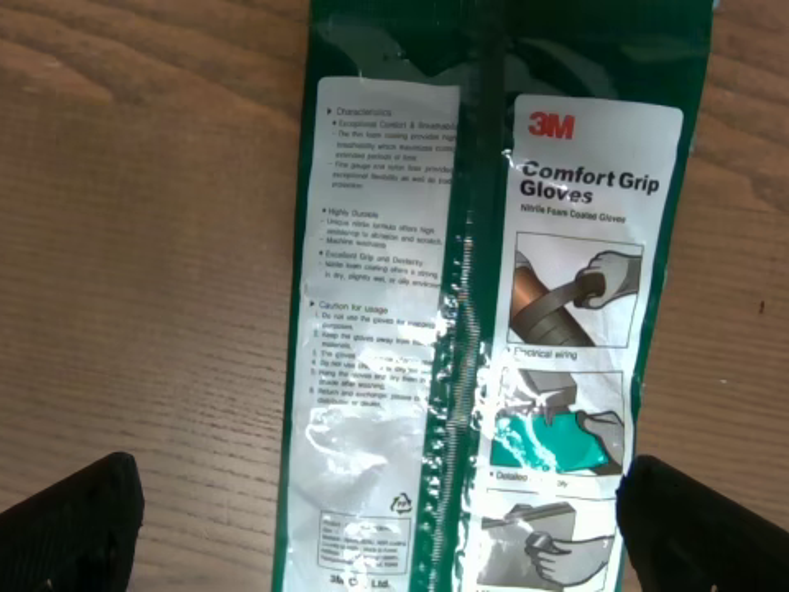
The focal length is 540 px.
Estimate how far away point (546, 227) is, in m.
0.184
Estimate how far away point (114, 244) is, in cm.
20.2
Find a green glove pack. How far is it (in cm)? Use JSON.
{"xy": [500, 112], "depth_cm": 18.0}
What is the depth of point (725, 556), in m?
0.068
